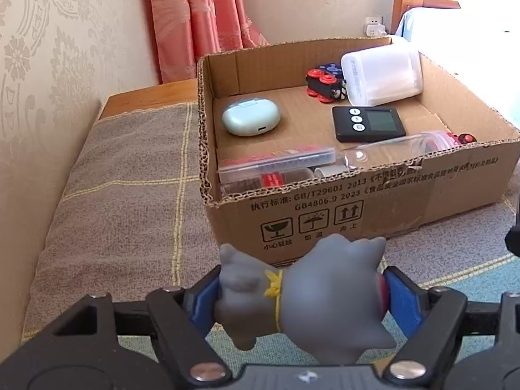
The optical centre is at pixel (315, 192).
**Question:** Report the vector from the camera to the black timer as three numbers in centimetres, with axes x right, y up, z backward.
**Answer:** (6.1, 6.8, -33.0)

